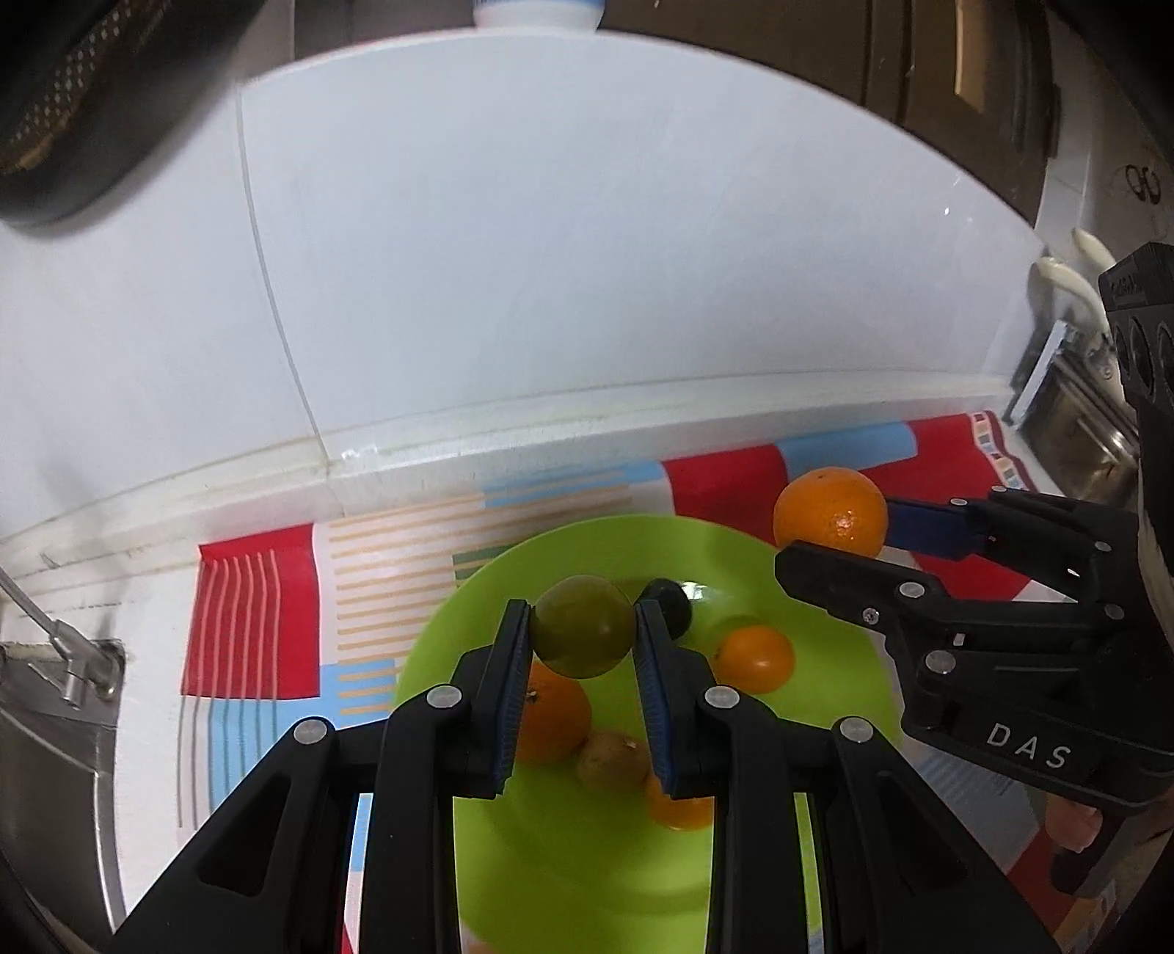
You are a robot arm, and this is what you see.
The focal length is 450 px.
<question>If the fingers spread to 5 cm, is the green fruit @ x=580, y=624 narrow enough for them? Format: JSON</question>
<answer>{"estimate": true}</answer>
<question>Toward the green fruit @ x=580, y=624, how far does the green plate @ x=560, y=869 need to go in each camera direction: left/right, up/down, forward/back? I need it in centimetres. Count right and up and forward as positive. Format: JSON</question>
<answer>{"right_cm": 0.8, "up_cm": 10.8, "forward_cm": -2.1}</answer>
